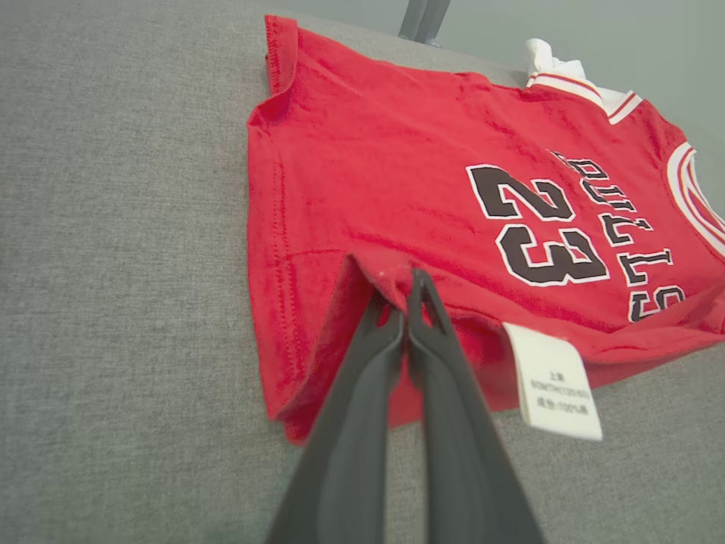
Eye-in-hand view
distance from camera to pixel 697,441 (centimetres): 19
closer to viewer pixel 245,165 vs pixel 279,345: pixel 279,345
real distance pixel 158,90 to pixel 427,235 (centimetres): 16
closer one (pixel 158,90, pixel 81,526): pixel 81,526
